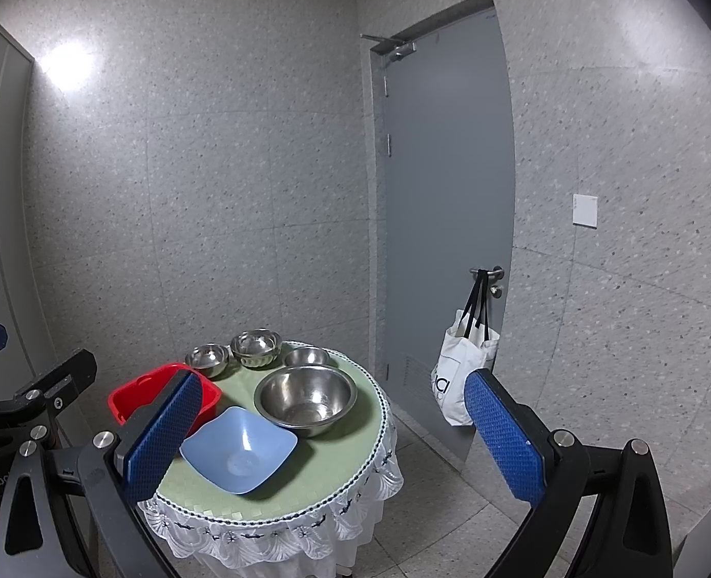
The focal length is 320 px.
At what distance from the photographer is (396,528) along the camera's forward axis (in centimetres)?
120.3

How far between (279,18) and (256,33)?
178 millimetres

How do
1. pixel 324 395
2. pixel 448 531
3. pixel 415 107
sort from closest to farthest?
1. pixel 324 395
2. pixel 448 531
3. pixel 415 107

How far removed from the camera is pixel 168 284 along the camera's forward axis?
135.5 cm

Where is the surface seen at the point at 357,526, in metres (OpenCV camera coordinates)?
(0.014, 0.480, 0.515)

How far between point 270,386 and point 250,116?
4.330 ft

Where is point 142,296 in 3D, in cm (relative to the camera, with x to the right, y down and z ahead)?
(-102.7, 4.0, 129.7)

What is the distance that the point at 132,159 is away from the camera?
112.0 cm

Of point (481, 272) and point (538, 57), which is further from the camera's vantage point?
point (481, 272)

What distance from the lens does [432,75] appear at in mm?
1261

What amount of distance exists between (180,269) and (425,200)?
125.4 cm

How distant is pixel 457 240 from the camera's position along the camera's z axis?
140.2 centimetres

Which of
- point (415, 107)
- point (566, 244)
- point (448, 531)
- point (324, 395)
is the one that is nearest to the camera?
point (324, 395)

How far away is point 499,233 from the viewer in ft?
3.863

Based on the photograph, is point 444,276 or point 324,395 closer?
point 324,395

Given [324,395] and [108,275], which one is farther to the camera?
[108,275]

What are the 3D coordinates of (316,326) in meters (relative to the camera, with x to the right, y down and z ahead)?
(-0.225, 0.221, 1.854)

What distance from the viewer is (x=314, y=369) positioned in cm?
69.1

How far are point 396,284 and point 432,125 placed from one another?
3.055ft

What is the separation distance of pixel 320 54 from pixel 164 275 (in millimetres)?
1462

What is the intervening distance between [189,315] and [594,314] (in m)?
1.720

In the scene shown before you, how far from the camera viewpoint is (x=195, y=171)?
1.293 meters

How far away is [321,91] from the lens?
4.944 feet
